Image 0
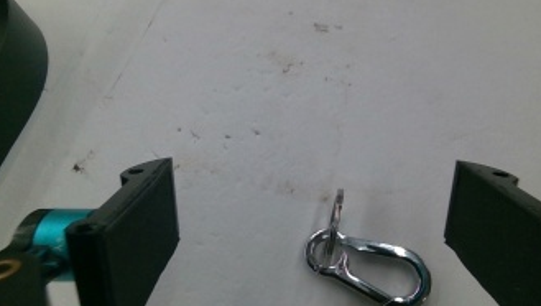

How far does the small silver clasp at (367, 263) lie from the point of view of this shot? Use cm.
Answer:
14.1
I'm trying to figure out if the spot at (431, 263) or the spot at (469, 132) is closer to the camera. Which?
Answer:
spot at (431, 263)
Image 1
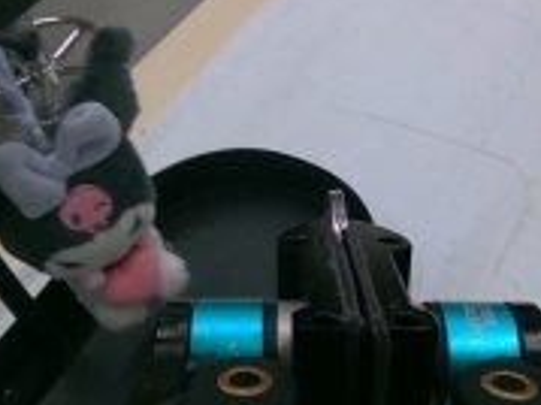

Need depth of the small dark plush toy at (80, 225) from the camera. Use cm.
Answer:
24.5
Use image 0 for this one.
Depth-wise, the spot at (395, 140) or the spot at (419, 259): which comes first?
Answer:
spot at (419, 259)
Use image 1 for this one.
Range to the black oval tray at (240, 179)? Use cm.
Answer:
38.7
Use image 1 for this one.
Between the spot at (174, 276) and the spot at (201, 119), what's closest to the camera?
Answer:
spot at (174, 276)
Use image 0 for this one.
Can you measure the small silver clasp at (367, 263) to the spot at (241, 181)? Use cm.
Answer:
6.5
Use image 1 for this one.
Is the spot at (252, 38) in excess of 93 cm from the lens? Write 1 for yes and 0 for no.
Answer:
0
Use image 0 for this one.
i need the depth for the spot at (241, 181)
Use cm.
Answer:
16.2
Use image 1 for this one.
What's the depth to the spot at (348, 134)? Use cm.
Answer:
41.2
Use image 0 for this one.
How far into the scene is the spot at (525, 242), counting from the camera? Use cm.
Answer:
7.3
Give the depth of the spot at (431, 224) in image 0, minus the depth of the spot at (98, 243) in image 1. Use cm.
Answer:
-10.6
